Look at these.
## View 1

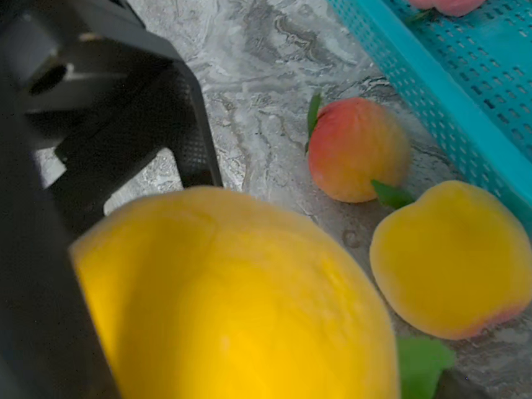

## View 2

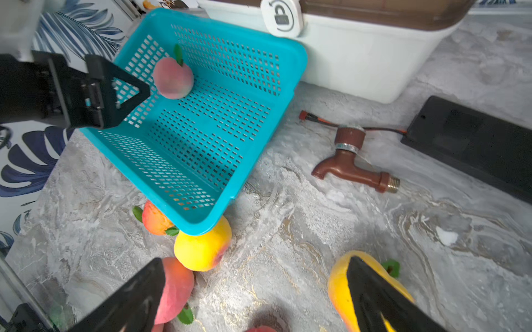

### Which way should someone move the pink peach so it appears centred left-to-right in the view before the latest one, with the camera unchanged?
left

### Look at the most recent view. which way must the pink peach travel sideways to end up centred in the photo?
right

